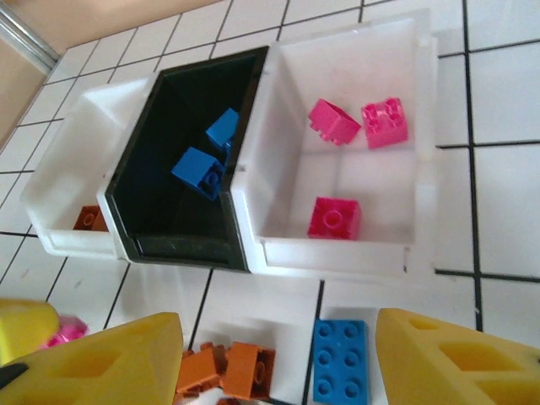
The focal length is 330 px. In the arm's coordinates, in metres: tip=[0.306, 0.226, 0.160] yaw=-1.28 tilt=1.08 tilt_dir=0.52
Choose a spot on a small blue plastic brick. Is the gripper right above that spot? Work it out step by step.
Small blue plastic brick: pixel (340, 341)
Going straight down, the gripper lands at: (362, 374)
Gap right in the picture ~ -0.011 m
Gap up in the picture ~ 0.019 m
Picture right, in the arm's axes = (cos(yaw), sin(yaw)) = (cos(-1.28), sin(-1.28)) = (0.287, -0.958)
Picture up, in the arm's axes = (-sin(yaw), cos(yaw)) = (0.958, 0.287)
Move = gap right * picture right + gap up * picture up = -0.011 * (0.287, -0.958) + 0.019 * (0.958, 0.287) = (0.015, 0.016) m
Goal = tip + move = (0.306, 0.226) + (0.015, 0.016) = (0.321, 0.242) m
Length of the move = sqrt(0.015**2 + 0.016**2) = 0.022 m
Lined up (within 0.02 m)? 0.022 >= 0.02, so no
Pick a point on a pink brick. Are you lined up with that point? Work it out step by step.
Pink brick: pixel (336, 217)
Going straight down, the gripper lands at: (362, 374)
Gap right in the picture ~ -0.002 m
Gap up in the picture ~ 0.102 m
Picture right, in the arm's axes = (cos(yaw), sin(yaw)) = (cos(-1.28), sin(-1.28)) = (0.287, -0.958)
Picture up, in the arm's axes = (-sin(yaw), cos(yaw)) = (0.958, 0.287)
Move = gap right * picture right + gap up * picture up = -0.002 * (0.287, -0.958) + 0.102 * (0.958, 0.287) = (0.097, 0.031) m
Goal = tip + move = (0.306, 0.226) + (0.097, 0.031) = (0.403, 0.257) m
Length of the move = sqrt(0.097**2 + 0.031**2) = 0.102 m
Lined up (within 0.02 m)? 0.102 >= 0.02, so no
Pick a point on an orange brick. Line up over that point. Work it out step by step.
Orange brick: pixel (246, 380)
Going straight down, the gripper lands at: (362, 374)
Gap right in the picture ~ -0.069 m
Gap up in the picture ~ -0.001 m
Picture right, in the arm's axes = (cos(yaw), sin(yaw)) = (cos(-1.28), sin(-1.28)) = (0.287, -0.958)
Picture up, in the arm's axes = (-sin(yaw), cos(yaw)) = (0.958, 0.287)
Move = gap right * picture right + gap up * picture up = -0.069 * (0.287, -0.958) + (-0.001) * (0.958, 0.287) = (-0.021, 0.066) m
Goal = tip + move = (0.306, 0.226) + (-0.021, 0.066) = (0.285, 0.292) m
Length of the move = sqrt((-0.021)**2 + 0.066**2) = 0.069 m
Lined up before the move (within 0.02 m)? 0.069 >= 0.02, so no
